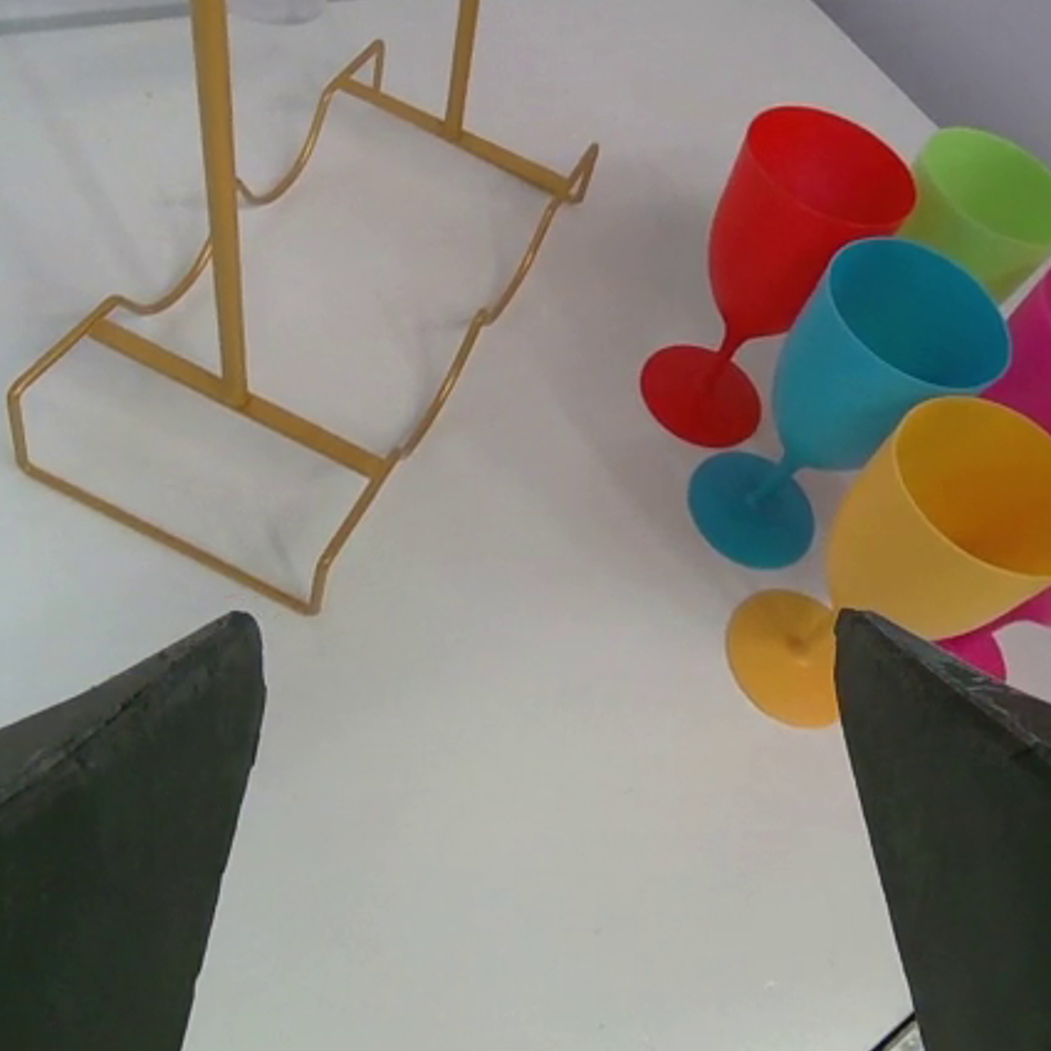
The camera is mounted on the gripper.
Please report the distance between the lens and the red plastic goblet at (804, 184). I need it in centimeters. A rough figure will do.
47 centimeters
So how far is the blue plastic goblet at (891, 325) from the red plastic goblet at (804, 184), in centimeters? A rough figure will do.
9 centimeters
